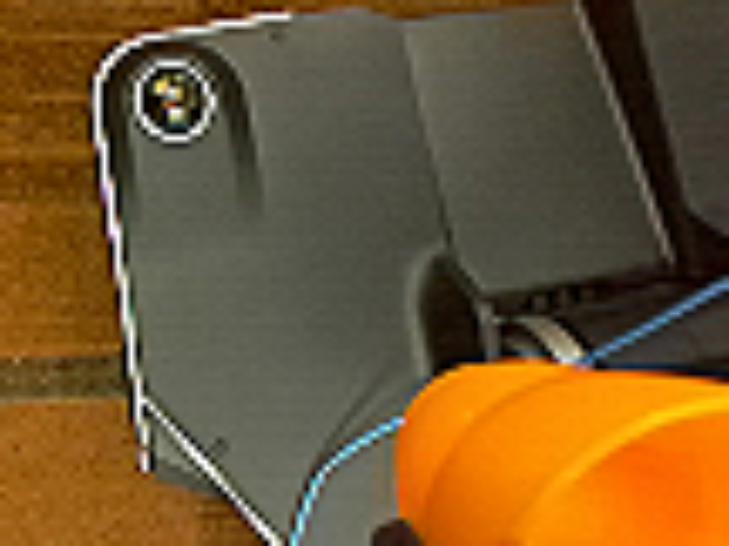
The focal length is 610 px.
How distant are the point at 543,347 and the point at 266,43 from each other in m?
0.280

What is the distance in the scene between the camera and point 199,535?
0.674 m

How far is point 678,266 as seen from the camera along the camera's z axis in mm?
502

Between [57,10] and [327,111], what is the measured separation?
0.420 meters

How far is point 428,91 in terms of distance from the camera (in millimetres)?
496

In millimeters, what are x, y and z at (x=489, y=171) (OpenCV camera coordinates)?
(97, -79, 492)

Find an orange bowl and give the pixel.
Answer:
(637,455)

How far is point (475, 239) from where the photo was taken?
47.4 cm

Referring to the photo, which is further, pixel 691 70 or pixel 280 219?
pixel 691 70

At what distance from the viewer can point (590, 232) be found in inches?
19.77

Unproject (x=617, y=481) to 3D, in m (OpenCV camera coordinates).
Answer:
(0.065, 0.055, 0.165)

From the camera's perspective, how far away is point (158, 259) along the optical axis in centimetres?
39.2

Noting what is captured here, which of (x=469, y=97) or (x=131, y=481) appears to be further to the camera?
(x=131, y=481)

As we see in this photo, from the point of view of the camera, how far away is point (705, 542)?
148 mm

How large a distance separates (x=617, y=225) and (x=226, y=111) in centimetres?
31.9

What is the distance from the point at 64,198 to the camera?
64.9 centimetres

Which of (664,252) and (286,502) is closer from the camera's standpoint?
(286,502)

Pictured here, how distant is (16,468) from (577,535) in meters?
0.646
